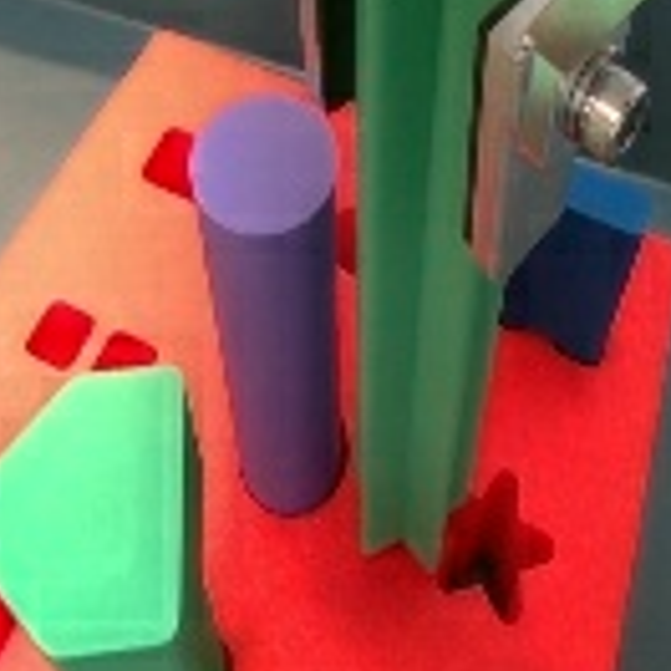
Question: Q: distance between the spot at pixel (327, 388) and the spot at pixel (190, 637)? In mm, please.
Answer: roughly 82 mm

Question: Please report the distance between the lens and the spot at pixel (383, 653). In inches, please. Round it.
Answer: roughly 9 in

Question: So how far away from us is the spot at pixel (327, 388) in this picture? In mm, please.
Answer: roughly 215 mm

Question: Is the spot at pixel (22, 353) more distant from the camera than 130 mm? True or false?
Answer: true

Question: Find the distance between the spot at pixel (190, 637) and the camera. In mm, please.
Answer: roughly 142 mm

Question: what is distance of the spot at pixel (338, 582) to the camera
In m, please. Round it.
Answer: roughly 0.24 m

